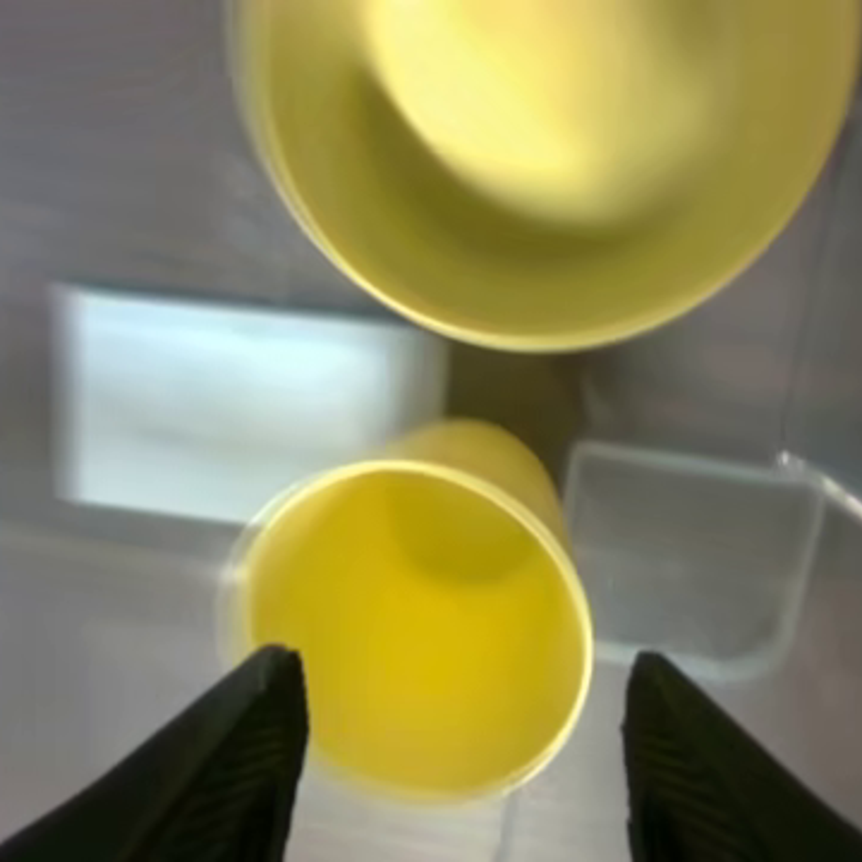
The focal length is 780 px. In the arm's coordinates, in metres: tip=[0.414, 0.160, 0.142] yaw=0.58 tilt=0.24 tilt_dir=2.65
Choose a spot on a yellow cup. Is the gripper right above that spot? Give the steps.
Yellow cup: at (415, 635)
Where the gripper would land: (511, 450)
Error right in the picture ≈ -0.026 m
Error up in the picture ≈ -0.052 m
Picture right, in the arm's axes = (cos(yaw), sin(yaw)) = (cos(0.58), sin(0.58)) = (0.836, 0.548)
Picture up, in the arm's axes = (-sin(yaw), cos(yaw)) = (-0.548, 0.836)
Move = error right * picture right + error up * picture up = -0.026 * (0.836, 0.548) + (-0.052) * (-0.548, 0.836) = (0.007, -0.058) m
Goal = tip + move = (0.414, 0.160) + (0.007, -0.058) = (0.421, 0.102) m
Distance to move = sqrt(0.007^2 + (-0.058)^2) = 0.058 m
Lined up (within 0.02 m)? 0.058 >= 0.02, so no
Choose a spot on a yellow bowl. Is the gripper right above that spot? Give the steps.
Yellow bowl: at (547, 144)
Where the gripper would land: (511, 450)
Error right in the picture ≈ 0.007 m
Error up in the picture ≈ 0.082 m
Picture right, in the arm's axes = (cos(yaw), sin(yaw)) = (cos(0.58), sin(0.58)) = (0.836, 0.548)
Picture up, in the arm's axes = (-sin(yaw), cos(yaw)) = (-0.548, 0.836)
Move = error right * picture right + error up * picture up = 0.007 * (0.836, 0.548) + 0.082 * (-0.548, 0.836) = (-0.039, 0.072) m
Goal = tip + move = (0.414, 0.160) + (-0.039, 0.072) = (0.375, 0.232) m
Distance to move = sqrt((-0.039)^2 + 0.072^2) = 0.082 m
Lined up (within 0.02 m)? 0.082 >= 0.02, so no
